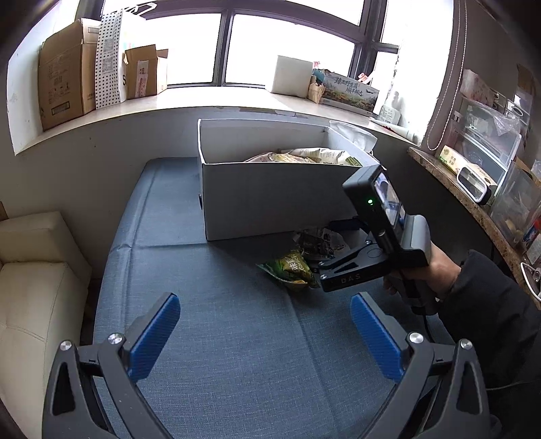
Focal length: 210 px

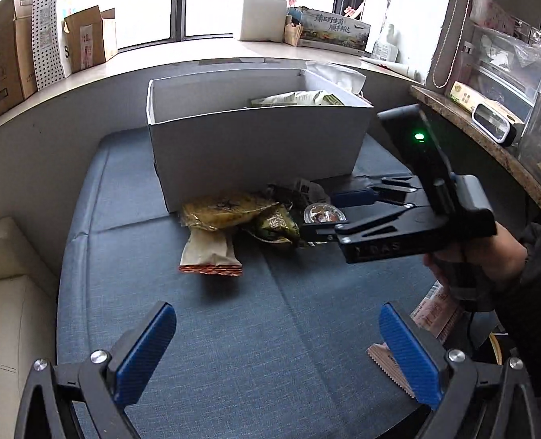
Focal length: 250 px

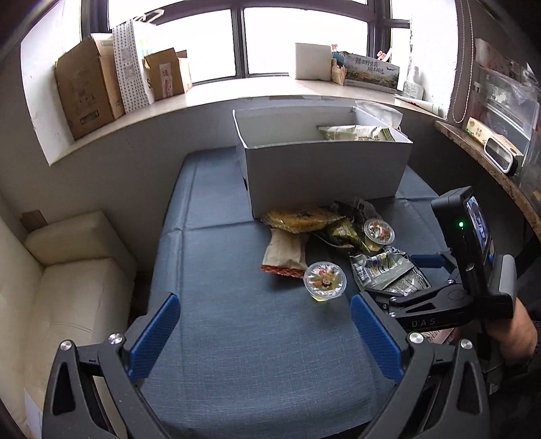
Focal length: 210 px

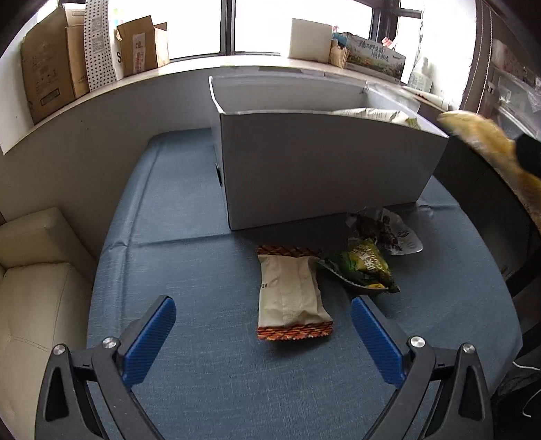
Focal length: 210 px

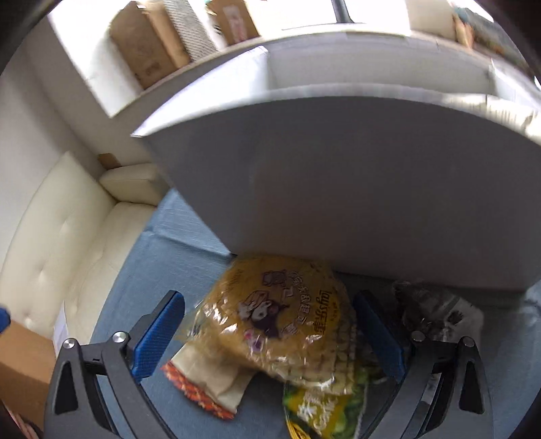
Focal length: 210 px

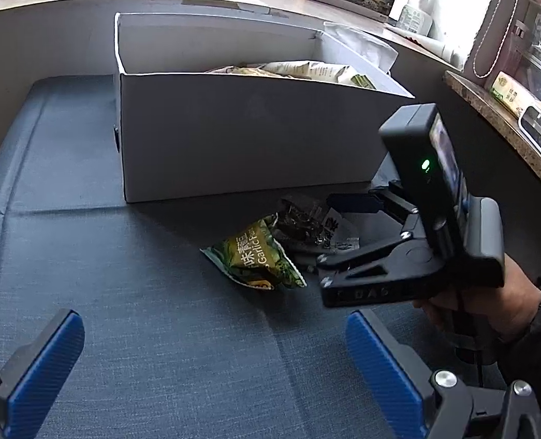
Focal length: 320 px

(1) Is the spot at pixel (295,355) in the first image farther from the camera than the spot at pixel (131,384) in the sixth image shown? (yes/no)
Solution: yes
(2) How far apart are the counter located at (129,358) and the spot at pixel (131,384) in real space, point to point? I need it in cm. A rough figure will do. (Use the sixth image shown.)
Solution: 2 cm
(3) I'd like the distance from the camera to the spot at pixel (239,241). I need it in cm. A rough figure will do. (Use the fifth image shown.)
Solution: 14 cm
